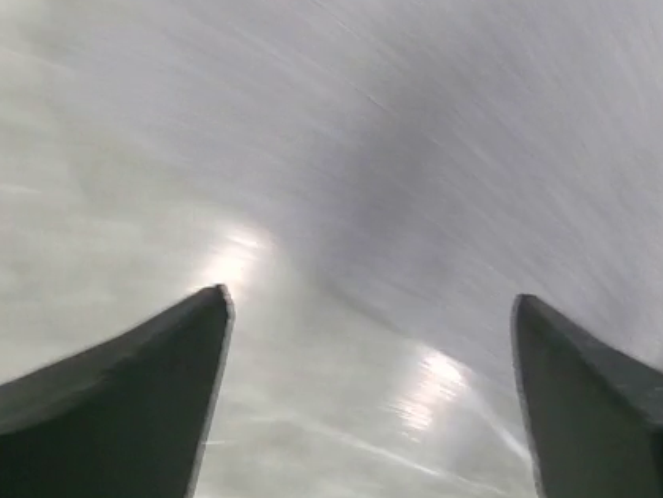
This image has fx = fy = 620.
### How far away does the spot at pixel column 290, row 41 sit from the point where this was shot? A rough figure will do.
The distance from the camera to the spot at pixel column 290, row 41 is 25 centimeters.

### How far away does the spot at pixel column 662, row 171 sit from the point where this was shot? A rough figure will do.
The distance from the camera to the spot at pixel column 662, row 171 is 24 centimeters.

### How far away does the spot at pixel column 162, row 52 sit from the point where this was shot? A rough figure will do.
The distance from the camera to the spot at pixel column 162, row 52 is 25 centimeters.

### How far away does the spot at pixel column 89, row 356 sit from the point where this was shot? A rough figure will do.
The distance from the camera to the spot at pixel column 89, row 356 is 10 centimeters.

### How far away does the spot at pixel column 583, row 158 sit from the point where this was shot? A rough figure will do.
The distance from the camera to the spot at pixel column 583, row 158 is 24 centimeters.

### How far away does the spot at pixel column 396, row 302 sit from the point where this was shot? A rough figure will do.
The distance from the camera to the spot at pixel column 396, row 302 is 26 centimeters.

